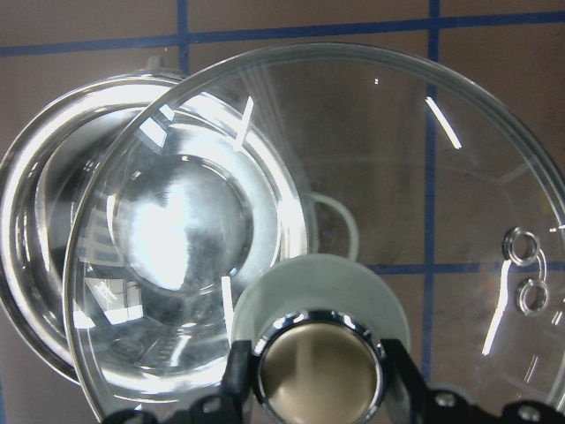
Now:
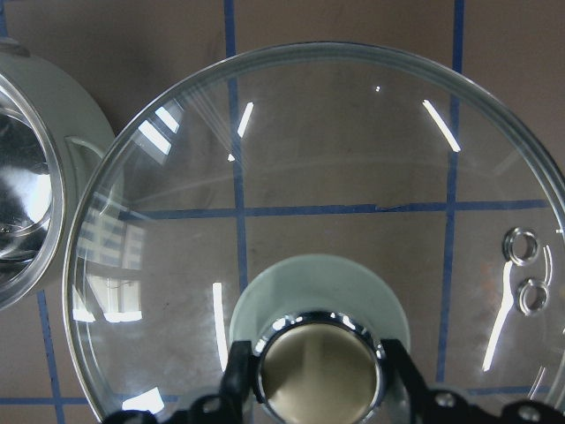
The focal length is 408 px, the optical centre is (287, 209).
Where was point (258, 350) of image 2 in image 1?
moved
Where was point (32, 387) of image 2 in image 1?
out of view
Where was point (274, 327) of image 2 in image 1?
moved
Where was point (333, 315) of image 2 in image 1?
moved
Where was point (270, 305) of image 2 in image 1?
moved
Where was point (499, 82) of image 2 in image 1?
out of view
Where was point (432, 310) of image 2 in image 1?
out of view
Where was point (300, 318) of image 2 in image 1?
moved
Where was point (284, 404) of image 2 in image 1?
moved
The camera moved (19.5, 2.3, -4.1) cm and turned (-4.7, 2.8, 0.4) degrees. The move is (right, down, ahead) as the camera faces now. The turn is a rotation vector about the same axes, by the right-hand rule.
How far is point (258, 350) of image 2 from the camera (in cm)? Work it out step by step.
Match in image 1: it moved, so can't triangulate
Depth ≈ 14.1 cm
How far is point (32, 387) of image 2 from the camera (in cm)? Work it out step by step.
Match in image 1: out of view, so can't triangulate
Depth ≈ 51.4 cm
